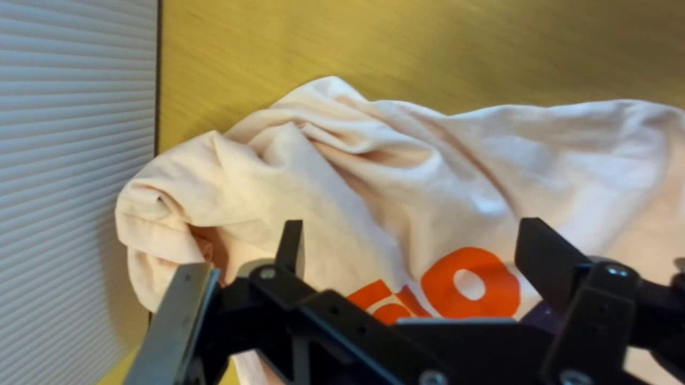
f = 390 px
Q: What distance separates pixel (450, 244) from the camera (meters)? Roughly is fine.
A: 0.23 meters.
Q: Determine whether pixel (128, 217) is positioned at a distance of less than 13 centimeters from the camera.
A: No.
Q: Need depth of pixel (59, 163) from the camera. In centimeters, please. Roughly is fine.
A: 20 centimeters.
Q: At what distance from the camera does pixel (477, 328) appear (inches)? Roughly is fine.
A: 4 inches.
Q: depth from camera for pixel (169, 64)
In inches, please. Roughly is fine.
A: 10 inches.
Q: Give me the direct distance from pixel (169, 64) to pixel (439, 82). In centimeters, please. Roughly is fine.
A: 18 centimeters.
